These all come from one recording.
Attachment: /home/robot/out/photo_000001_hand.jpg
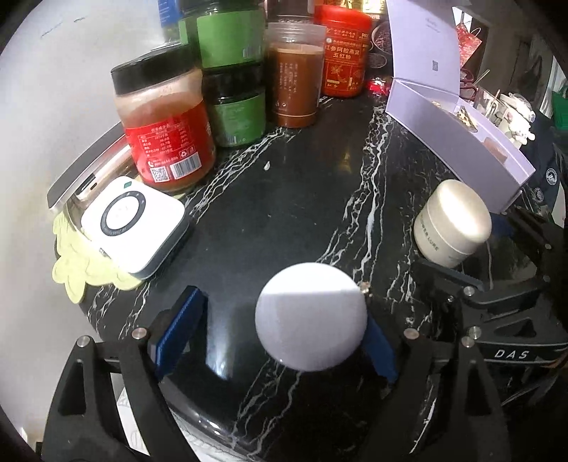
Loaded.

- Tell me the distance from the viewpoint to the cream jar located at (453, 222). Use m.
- 0.100 metres
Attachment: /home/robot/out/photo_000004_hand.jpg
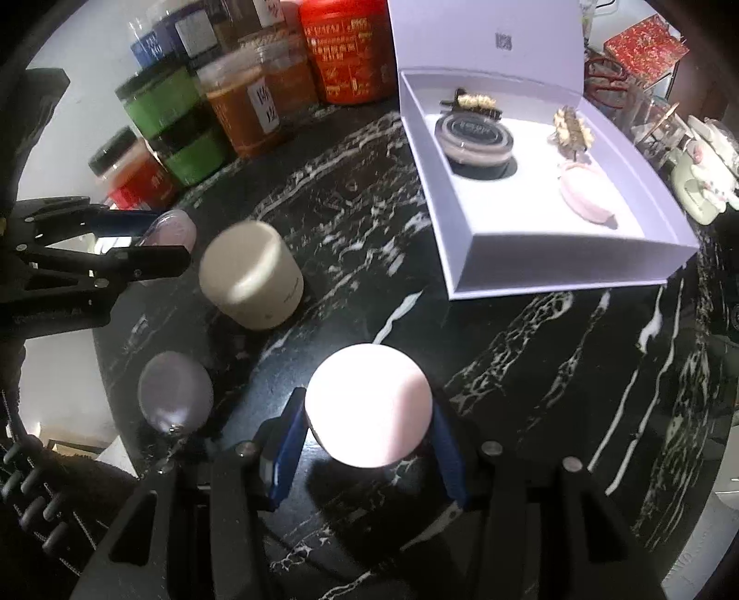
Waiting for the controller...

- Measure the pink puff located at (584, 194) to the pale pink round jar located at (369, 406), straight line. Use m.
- 0.230 metres
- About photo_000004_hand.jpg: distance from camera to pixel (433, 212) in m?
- 0.189 metres
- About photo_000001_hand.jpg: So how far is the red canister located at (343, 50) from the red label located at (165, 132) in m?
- 0.269 metres
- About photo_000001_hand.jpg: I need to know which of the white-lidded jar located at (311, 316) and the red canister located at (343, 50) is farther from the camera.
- the red canister
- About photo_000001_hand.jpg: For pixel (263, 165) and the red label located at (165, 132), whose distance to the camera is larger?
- pixel (263, 165)
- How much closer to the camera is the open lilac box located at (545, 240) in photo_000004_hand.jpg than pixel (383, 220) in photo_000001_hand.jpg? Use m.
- 0.041 metres
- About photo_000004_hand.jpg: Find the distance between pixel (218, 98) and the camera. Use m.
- 0.176 metres
